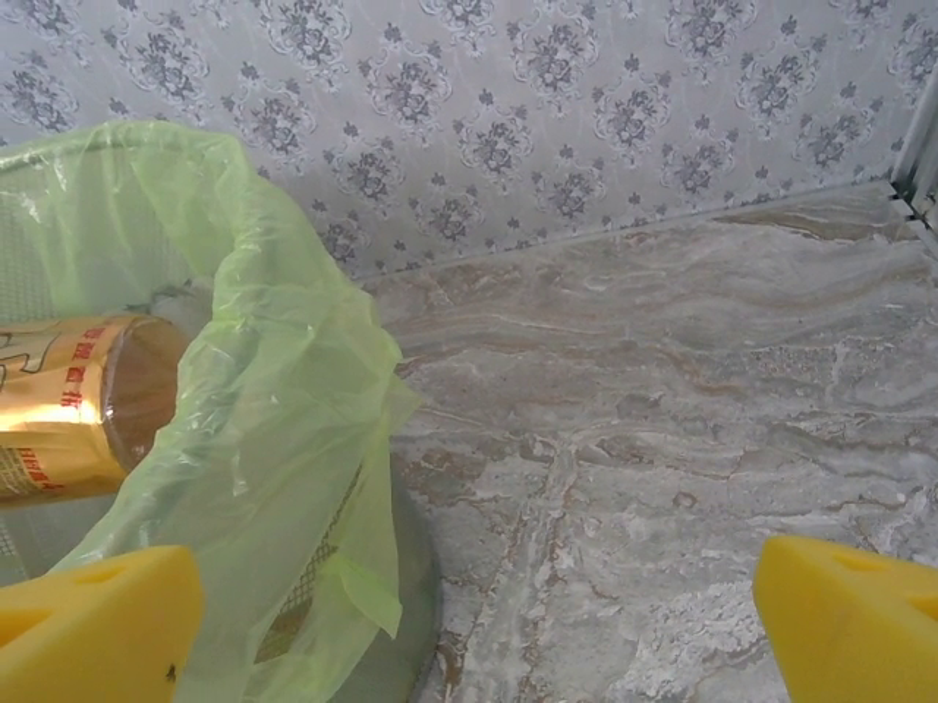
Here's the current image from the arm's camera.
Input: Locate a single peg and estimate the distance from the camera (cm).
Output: not in frame
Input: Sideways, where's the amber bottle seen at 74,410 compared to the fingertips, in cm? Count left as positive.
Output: 13.2
